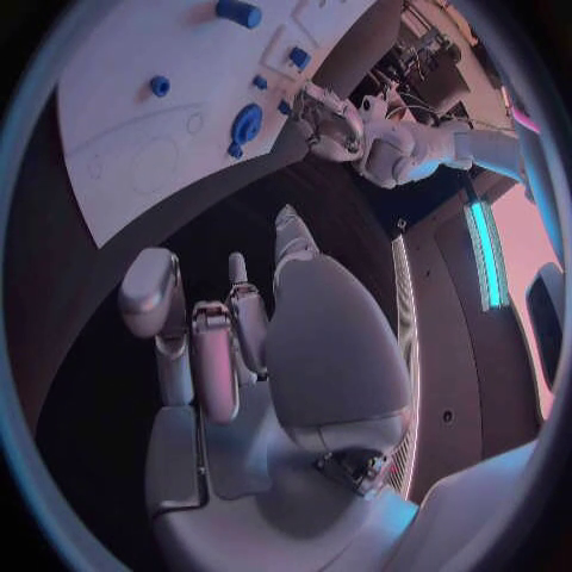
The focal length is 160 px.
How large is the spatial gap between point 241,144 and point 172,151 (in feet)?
0.405

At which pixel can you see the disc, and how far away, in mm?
[247, 123], 193 mm

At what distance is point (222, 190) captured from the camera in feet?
1.073

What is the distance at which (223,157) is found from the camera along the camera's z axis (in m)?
0.236

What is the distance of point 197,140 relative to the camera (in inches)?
6.22

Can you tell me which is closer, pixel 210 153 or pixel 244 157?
pixel 210 153

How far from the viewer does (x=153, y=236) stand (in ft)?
0.699

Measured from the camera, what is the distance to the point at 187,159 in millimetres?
168

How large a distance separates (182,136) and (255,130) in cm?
12.5

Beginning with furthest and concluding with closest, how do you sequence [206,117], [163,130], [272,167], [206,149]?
1. [272,167]
2. [206,149]
3. [206,117]
4. [163,130]

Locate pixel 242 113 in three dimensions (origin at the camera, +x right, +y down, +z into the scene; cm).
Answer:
(-5.7, -20.1, 17.9)

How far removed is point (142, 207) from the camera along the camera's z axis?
14.9 cm

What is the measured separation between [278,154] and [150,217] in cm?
39.3

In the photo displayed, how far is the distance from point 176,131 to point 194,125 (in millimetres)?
25

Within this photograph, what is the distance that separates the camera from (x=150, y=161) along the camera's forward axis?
119 mm

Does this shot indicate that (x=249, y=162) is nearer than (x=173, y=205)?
No

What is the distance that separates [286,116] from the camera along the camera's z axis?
0.928 ft

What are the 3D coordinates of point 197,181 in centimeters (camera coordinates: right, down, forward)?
(-14.5, -14.4, 23.2)
